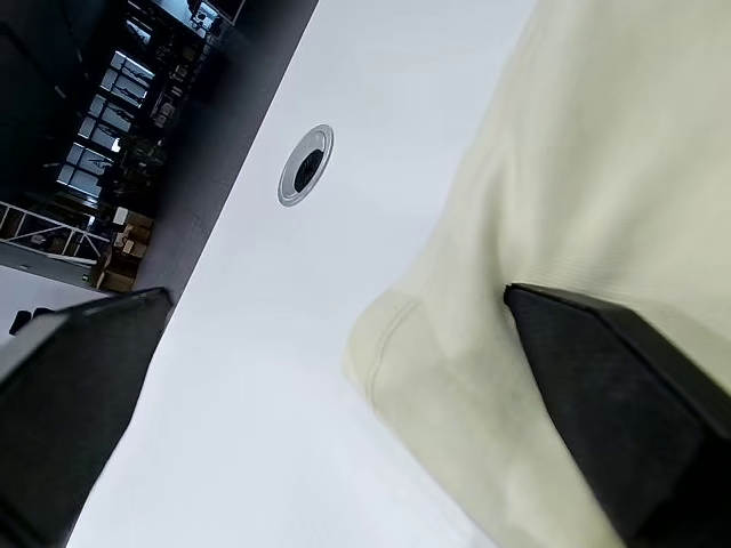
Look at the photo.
Which one is less deep in the scene, point x=242, y=430 or point x=298, y=151? -> Point x=242, y=430.
How far away does point x=88, y=403 sit from the point where this was shot? Report lengths in millimeters. -> Roughly 64 mm.
Guess how far point x=231, y=518 is from the lens. Report lengths in millimeters. -> Roughly 210 mm.
Need the closer of point x=639, y=203 and point x=343, y=505 to the camera. -> Point x=639, y=203.
Need depth of point x=249, y=432 from the camera. Report lengths in millimeters. -> Roughly 231 mm.
